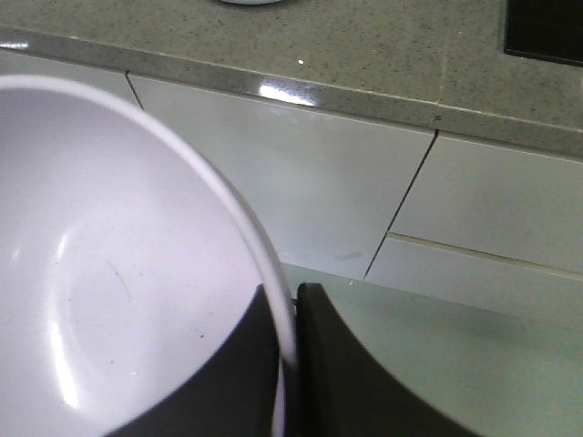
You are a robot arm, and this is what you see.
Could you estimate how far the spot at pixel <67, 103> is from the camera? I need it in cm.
12.9
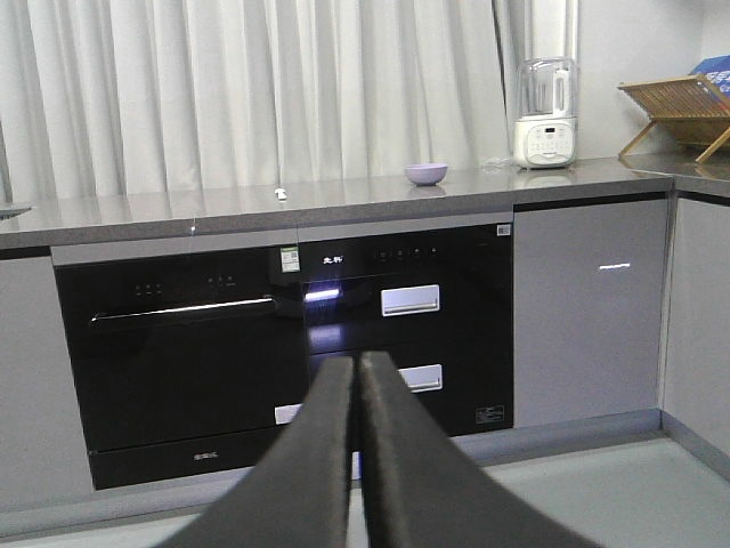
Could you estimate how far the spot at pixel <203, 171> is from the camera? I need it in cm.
197.7
